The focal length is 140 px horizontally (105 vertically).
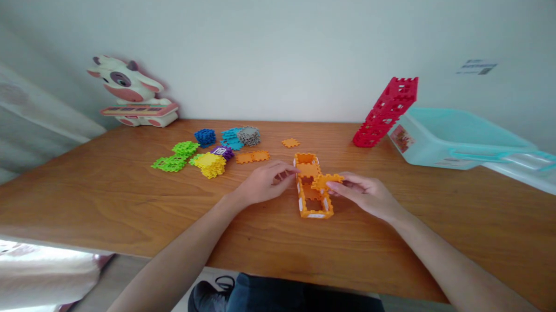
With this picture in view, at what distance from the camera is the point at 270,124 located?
24.57 inches

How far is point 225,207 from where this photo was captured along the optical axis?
254 millimetres

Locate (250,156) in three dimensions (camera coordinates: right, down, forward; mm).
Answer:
(-86, 0, 452)

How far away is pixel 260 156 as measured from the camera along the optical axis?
449mm

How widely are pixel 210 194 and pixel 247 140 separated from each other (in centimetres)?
23.3

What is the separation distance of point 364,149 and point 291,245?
16.33 inches

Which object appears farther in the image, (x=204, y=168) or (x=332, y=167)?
(x=332, y=167)

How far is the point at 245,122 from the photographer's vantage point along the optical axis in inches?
25.48

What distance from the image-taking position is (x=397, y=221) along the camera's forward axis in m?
0.248

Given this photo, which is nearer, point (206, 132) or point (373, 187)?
point (373, 187)

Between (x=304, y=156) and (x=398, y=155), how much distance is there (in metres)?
0.308

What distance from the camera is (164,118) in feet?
1.800

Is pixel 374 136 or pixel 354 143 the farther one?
pixel 354 143

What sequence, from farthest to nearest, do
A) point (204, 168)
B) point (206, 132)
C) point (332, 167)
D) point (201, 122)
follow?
point (201, 122) → point (206, 132) → point (332, 167) → point (204, 168)

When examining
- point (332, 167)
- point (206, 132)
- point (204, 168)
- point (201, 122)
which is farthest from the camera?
point (201, 122)

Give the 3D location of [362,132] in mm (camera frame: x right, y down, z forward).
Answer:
(268, -102, 474)

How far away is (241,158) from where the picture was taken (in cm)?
44.2

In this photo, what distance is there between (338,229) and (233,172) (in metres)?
0.288

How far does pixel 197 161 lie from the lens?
1.192 ft

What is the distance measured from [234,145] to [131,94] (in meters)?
0.479

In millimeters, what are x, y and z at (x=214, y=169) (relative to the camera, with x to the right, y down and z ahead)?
(-165, 47, 365)

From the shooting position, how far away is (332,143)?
50.5 centimetres

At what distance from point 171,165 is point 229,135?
0.225 metres
